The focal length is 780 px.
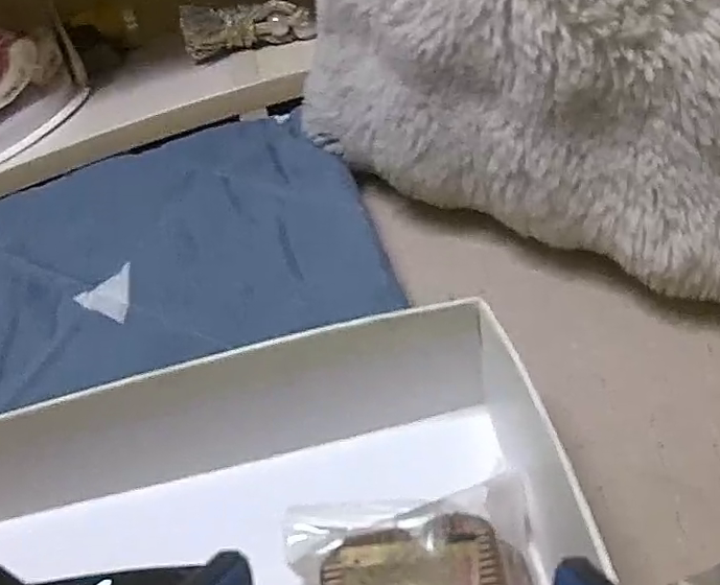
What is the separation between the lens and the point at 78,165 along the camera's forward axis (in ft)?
1.706

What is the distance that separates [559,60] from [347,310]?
0.456 ft

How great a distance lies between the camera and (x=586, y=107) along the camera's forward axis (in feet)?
0.998

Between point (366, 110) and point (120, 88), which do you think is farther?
point (120, 88)

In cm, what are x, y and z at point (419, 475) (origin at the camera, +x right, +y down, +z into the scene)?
(2.1, 6.5, 27.0)

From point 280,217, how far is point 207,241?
0.039 m

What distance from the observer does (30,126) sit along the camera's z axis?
546 millimetres

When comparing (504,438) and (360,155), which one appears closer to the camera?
(504,438)

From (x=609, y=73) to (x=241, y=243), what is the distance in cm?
19.4

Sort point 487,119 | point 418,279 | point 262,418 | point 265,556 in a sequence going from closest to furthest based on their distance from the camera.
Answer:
point 265,556, point 262,418, point 487,119, point 418,279

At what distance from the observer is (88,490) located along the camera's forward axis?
0.940ft

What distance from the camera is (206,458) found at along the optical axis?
0.939 ft

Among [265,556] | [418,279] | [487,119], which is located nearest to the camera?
[265,556]

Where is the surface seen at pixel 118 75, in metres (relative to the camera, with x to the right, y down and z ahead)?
(-0.201, -0.184, 0.613)

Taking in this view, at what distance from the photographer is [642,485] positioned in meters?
0.267

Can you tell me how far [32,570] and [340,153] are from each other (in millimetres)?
269

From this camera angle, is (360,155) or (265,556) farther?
(360,155)

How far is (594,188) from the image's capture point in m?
0.320

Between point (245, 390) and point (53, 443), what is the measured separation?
7.9cm

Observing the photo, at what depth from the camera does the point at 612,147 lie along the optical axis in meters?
0.308

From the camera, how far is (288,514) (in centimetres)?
26.1

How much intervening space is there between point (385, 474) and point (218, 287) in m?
0.136

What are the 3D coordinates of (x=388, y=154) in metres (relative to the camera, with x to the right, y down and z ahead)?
(0.014, -0.070, 0.389)
